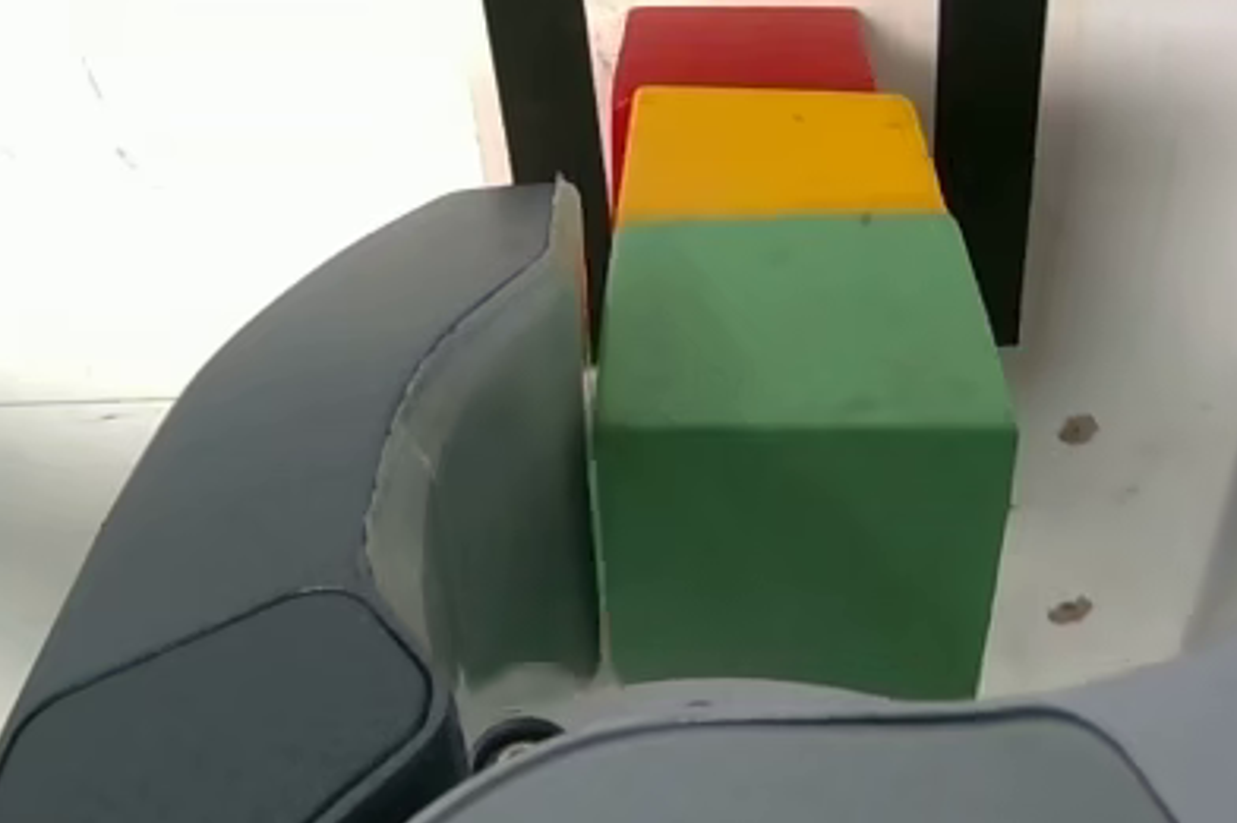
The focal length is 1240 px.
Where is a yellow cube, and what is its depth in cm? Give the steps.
Location: (717, 152)
Opposite edges: (630, 155), (927, 145)
Span in pixels = √((927 - 630)² + (155 - 145)²) = 297 px
Physical span ≈ 3.8 cm
Distance from the camera = focal length · physical span / span in pixels = 1240 · 3.8 / 297 = 15.9 cm
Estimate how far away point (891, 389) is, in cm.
11.6
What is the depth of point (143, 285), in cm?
26.2
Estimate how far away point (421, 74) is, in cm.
22.8
